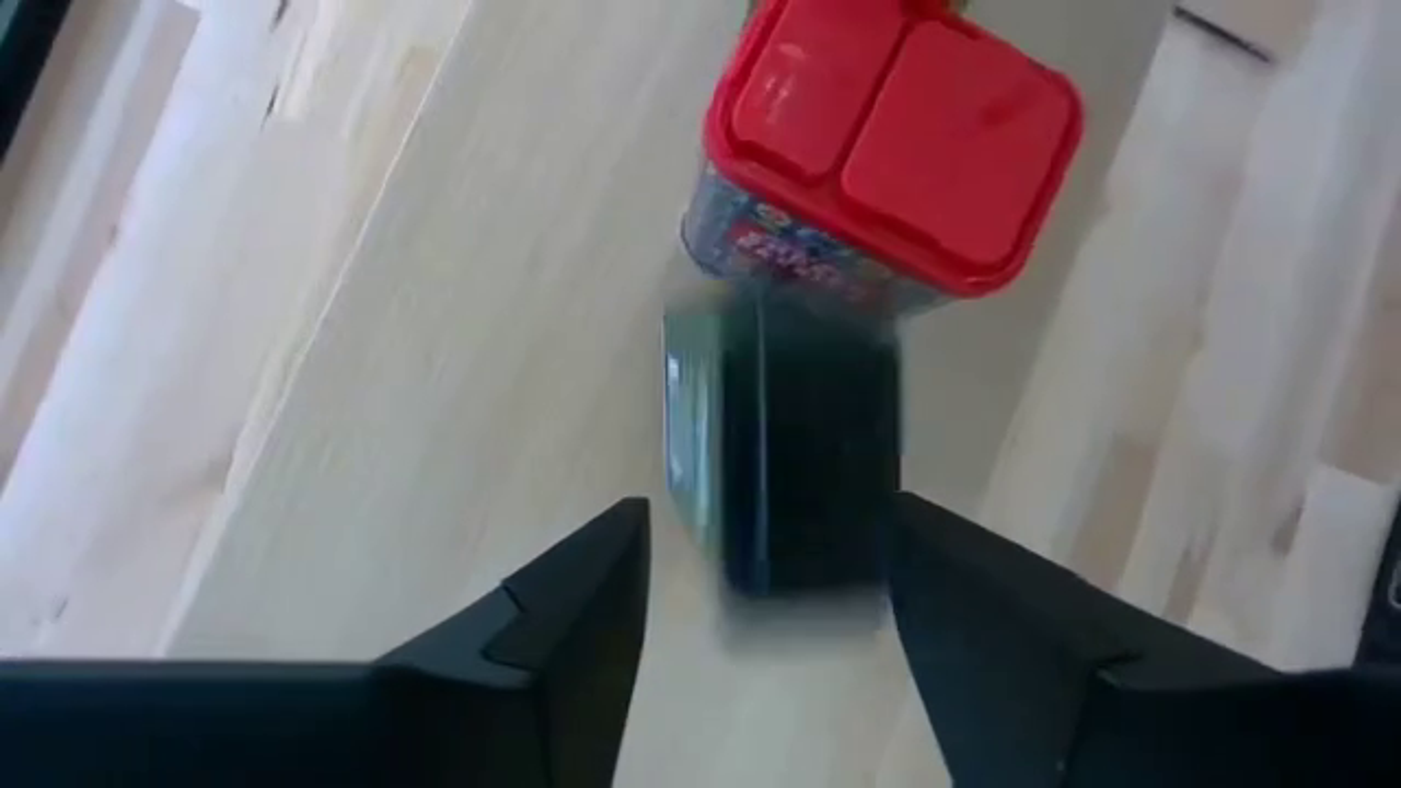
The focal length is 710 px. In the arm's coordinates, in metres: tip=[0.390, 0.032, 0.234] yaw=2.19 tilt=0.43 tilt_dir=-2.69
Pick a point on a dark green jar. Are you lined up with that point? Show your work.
Dark green jar: pixel (800, 469)
Where the gripper would land: (762, 518)
Offset right in the picture ≈ 0.006 m
Offset up in the picture ≈ 0.008 m
Picture right, in the arm's axes = (cos(yaw), sin(yaw)) = (cos(2.19), sin(2.19)) = (-0.580, 0.814)
Picture up, in the arm's axes = (-sin(yaw), cos(yaw)) = (-0.814, -0.580)
Move = offset right × picture right + offset up × picture up = 0.006 × (-0.580, 0.814) + 0.008 × (-0.814, -0.580) = (-0.010, 0.000) m
Target = tip + move = (0.390, 0.032) + (-0.010, 0.000) = (0.380, 0.032) m
Distance to move = √((-0.010)² + 0.000²) = 0.010 m
Lined up (within 0.02 m)? 0.010 < 0.02, so yes
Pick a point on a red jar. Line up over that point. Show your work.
Red jar: pixel (898, 132)
Where the gripper would land: (762, 518)
Offset right in the picture ≈ 0.026 m
Offset up in the picture ≈ 0.069 m
Picture right, in the arm's axes = (cos(yaw), sin(yaw)) = (cos(2.19), sin(2.19)) = (-0.580, 0.814)
Picture up, in the arm's axes = (-sin(yaw), cos(yaw)) = (-0.814, -0.580)
Move = offset right × picture right + offset up × picture up = 0.026 × (-0.580, 0.814) + 0.069 × (-0.814, -0.580) = (-0.071, -0.019) m
Target = tip + move = (0.390, 0.032) + (-0.071, -0.019) = (0.319, 0.013) m
Distance to move = √((-0.071)² + (-0.019)²) = 0.073 m
Already lined up (within 0.02 m)? 0.073 ≥ 0.02, so no
